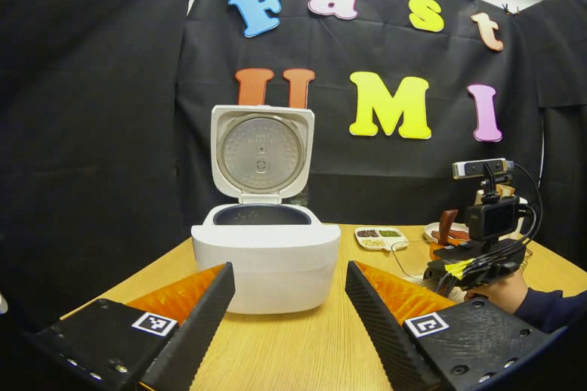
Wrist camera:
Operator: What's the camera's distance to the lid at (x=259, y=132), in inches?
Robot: 20.1 in
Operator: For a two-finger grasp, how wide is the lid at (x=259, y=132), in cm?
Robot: 22.2 cm
